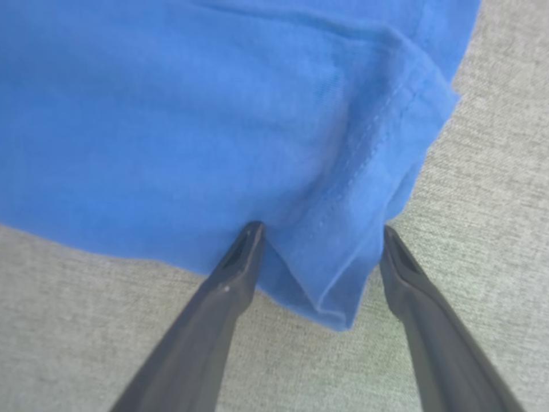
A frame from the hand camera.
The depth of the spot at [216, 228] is 9.6 cm.
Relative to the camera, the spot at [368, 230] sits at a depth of 8.1 cm.
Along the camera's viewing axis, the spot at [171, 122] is 9.1 cm out.
